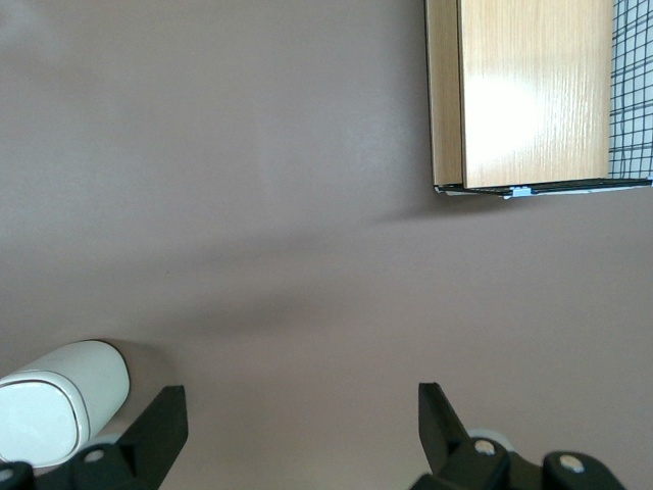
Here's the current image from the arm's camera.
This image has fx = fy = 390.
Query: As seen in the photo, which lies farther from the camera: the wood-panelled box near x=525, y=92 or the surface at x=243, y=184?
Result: The surface at x=243, y=184 lies farther out.
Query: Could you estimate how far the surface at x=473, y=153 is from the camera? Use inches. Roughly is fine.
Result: Somewhere near 17 in.
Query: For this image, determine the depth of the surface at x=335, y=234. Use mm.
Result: 600 mm, roughly.
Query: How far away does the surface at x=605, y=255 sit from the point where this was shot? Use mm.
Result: Its depth is about 598 mm.
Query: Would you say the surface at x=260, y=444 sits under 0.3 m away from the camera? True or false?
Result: False
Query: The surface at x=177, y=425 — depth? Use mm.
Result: About 135 mm from the camera.
